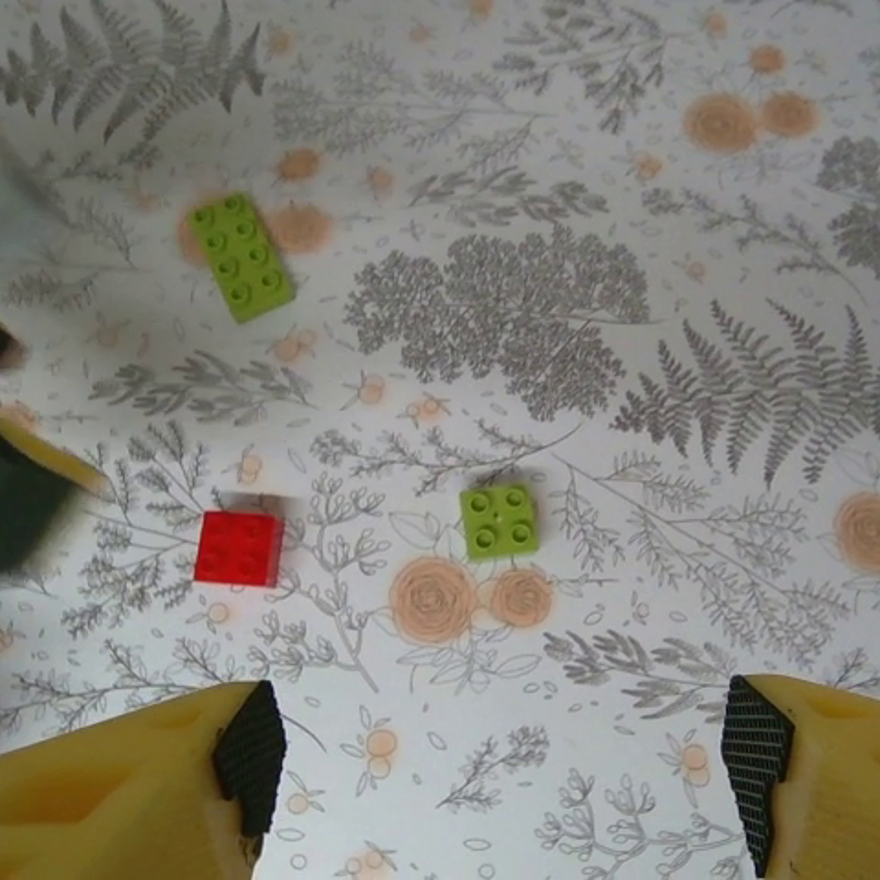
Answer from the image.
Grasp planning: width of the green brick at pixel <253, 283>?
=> Roughly 3.1 centimetres.
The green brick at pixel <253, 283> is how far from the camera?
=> That's 35.5 centimetres.
